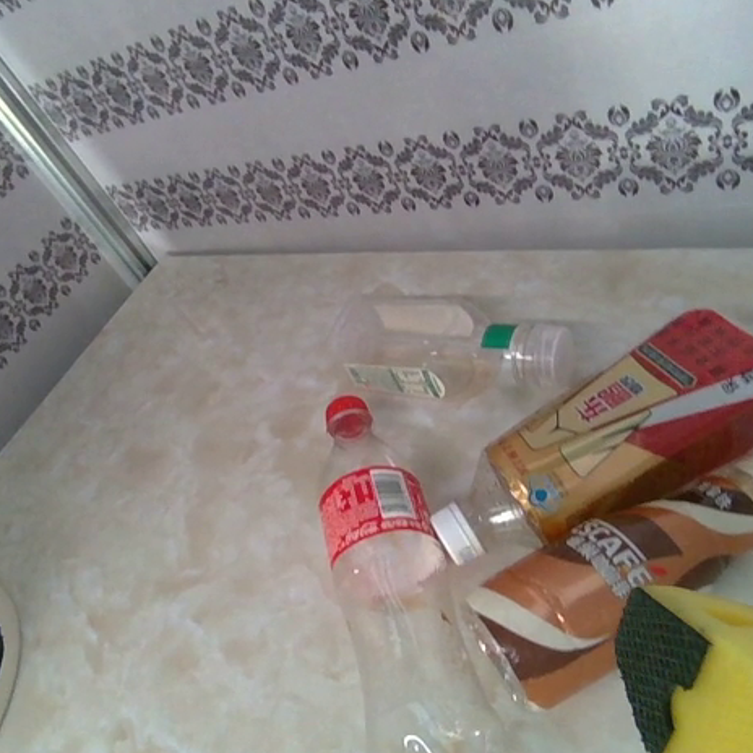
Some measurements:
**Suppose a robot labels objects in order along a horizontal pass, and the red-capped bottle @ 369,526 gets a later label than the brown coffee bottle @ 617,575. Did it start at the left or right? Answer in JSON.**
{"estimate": "right"}

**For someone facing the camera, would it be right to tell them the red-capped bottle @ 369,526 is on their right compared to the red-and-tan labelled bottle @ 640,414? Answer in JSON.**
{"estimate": "yes"}

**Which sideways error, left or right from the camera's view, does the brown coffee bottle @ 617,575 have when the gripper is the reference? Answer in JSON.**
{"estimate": "right"}

